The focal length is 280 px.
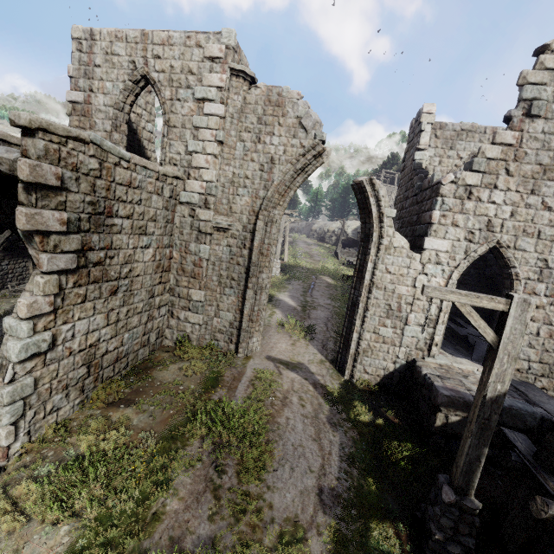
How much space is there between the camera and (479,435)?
4625 millimetres

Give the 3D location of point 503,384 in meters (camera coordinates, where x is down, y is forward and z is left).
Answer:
(1.73, 4.44, -3.63)

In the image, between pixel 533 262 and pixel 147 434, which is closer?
pixel 147 434

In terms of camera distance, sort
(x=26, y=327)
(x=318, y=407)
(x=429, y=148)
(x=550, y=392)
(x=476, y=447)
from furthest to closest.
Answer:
(x=429, y=148) > (x=550, y=392) > (x=318, y=407) > (x=26, y=327) > (x=476, y=447)

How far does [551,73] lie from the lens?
7758 millimetres

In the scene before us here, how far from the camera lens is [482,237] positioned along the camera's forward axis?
8555 mm

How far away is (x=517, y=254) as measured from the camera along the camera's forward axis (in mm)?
8445

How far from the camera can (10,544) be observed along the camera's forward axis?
4344mm

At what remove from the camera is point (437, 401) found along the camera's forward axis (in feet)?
23.5

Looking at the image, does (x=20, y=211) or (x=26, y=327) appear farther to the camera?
(x=26, y=327)

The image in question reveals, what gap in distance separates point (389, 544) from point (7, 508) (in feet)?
21.8

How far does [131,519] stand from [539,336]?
11.6 m

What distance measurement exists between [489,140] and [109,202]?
1601 centimetres

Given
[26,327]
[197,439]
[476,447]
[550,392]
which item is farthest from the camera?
[550,392]

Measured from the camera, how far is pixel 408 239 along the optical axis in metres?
10.9

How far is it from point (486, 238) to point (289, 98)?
25.1 feet

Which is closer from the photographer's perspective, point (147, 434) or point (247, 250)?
point (147, 434)

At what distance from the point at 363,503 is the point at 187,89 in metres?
12.3

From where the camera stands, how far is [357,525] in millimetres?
5113

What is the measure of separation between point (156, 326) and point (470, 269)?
1460 cm

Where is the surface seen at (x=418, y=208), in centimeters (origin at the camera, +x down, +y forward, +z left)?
(-255, 1027, -525)

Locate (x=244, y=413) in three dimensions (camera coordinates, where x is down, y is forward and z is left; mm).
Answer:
(3643, 7402, 867)

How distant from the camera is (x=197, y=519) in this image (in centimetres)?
491
